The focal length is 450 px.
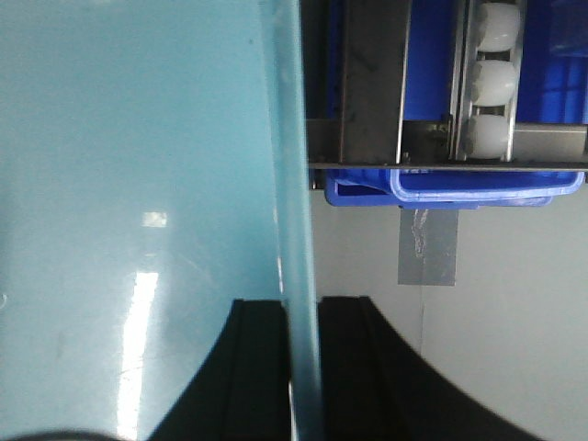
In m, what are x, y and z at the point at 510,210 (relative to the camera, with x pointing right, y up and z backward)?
(0.462, -0.014, -0.977)

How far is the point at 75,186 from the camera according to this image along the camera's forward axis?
0.554 ft

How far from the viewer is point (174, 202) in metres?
0.170

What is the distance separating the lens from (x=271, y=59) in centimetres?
18.6

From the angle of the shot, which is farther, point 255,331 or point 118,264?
point 118,264

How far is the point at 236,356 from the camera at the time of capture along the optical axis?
0.298 ft

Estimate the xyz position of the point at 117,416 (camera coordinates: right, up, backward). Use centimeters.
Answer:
(-6.8, -8.2, -17.7)

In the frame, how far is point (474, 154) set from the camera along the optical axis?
0.953ft

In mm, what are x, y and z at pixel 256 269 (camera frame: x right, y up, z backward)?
(-15, -27, -185)

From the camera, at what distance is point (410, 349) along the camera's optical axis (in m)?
0.089

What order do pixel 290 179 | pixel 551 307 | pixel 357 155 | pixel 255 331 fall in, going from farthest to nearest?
pixel 551 307, pixel 357 155, pixel 290 179, pixel 255 331

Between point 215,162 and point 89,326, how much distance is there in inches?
3.06

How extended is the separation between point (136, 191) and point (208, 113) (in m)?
0.039

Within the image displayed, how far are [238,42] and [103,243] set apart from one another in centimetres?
9.2

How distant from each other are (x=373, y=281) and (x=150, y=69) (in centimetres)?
84.2

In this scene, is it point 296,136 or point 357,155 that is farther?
point 357,155

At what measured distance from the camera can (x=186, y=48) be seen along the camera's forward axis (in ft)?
0.554

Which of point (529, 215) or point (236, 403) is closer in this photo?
point (236, 403)

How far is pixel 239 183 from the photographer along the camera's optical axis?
0.575 feet

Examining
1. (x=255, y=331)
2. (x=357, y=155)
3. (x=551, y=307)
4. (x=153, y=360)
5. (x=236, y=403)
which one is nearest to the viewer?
(x=236, y=403)

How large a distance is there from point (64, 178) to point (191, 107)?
0.053 meters

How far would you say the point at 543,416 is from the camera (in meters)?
1.014

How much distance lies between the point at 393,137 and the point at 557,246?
34.05 inches
